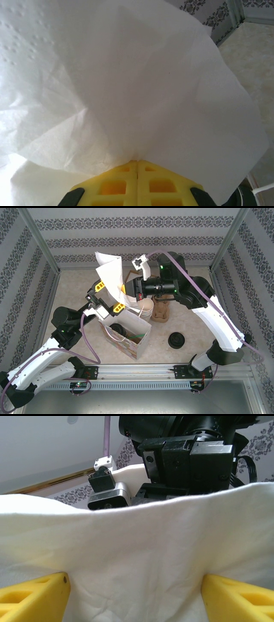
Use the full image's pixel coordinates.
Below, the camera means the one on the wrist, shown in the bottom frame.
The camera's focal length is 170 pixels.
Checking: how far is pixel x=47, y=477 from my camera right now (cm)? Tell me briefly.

Pixel x=47, y=477 is at a depth of 186.9 cm.

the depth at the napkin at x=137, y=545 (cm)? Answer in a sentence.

In camera coordinates, the napkin at x=137, y=545 has a depth of 8.0 cm.

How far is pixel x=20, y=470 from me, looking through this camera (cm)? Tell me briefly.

The camera is separated from pixel x=20, y=470 by 167.0 cm.

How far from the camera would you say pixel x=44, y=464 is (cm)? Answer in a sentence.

Seen from the camera, pixel x=44, y=464 lies at a depth of 176.6 cm.

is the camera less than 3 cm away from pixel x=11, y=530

no

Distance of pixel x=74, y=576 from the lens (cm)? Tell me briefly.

The z-distance from the camera to pixel x=74, y=576 is 9.0 cm.

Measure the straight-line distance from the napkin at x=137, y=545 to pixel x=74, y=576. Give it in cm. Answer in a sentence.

distance from the napkin at x=137, y=545 to pixel x=74, y=576 is roughly 4.0 cm

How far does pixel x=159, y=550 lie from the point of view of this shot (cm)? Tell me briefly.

The photo places pixel x=159, y=550 at a depth of 8.1 cm.

